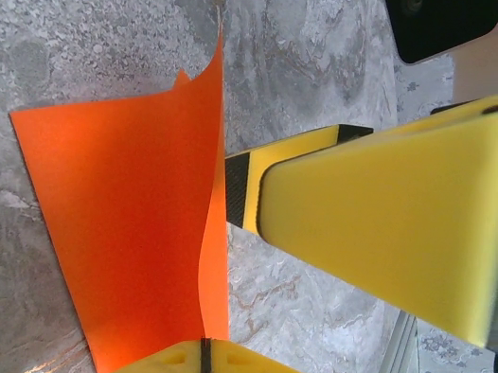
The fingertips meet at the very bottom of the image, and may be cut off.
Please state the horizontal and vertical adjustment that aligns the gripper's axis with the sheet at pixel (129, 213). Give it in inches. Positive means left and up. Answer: (+1.0, +0.9)
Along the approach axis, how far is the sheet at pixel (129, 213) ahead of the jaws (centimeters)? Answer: 3.9
